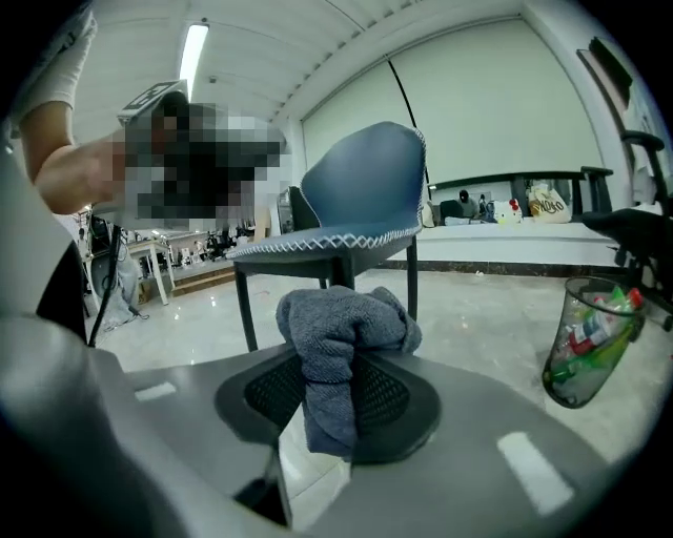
distance camera to the dark chair legs near (243,306):
15.9 inches
the point at (440,157) z distance from camera:
45.9 inches
the point at (241,288) / the dark chair legs near (243,306) distance:
2.0 inches
the point at (365,219) z distance from camera:
20.0 inches
which nearer the point at (308,143) vs the point at (339,118):
the point at (339,118)
deeper of the point at (460,228) and the point at (241,288):
the point at (460,228)
the point at (409,154) distance from viewpoint:
14.4 inches
distance between the point at (460,228) and the point at (440,157):
28.8 inches
